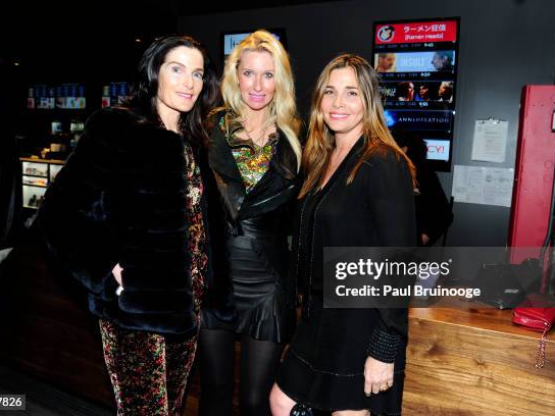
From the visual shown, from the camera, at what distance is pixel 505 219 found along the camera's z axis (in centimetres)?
529

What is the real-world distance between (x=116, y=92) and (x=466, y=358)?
7.54 m

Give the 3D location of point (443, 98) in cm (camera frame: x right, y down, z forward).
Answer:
(174, -115, 538)

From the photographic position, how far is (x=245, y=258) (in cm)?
201

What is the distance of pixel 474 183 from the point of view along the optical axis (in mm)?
5359

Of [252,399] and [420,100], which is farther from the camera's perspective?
[420,100]

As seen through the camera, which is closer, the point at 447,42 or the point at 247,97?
the point at 247,97

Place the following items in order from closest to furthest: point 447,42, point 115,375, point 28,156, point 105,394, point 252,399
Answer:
1. point 115,375
2. point 252,399
3. point 105,394
4. point 447,42
5. point 28,156

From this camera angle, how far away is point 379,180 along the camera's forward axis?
1642 millimetres

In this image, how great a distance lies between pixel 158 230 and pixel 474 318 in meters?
1.42

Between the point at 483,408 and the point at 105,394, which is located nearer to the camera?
the point at 483,408

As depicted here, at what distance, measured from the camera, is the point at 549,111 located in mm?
3471

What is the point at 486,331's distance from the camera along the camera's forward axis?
82.5 inches

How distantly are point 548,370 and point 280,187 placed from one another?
1.27 m

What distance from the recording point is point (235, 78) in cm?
226

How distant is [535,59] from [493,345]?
12.8 feet

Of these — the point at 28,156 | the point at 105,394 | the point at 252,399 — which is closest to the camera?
the point at 252,399

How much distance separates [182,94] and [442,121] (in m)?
4.20

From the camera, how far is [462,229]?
549 cm

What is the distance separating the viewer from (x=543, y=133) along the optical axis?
11.5 ft

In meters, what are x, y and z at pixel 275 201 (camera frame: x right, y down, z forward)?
(-0.01, -0.03, 2.05)

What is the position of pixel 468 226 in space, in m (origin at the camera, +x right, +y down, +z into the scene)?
(2.03, 0.20, 5.46)

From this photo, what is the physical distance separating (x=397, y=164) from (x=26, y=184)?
315 inches
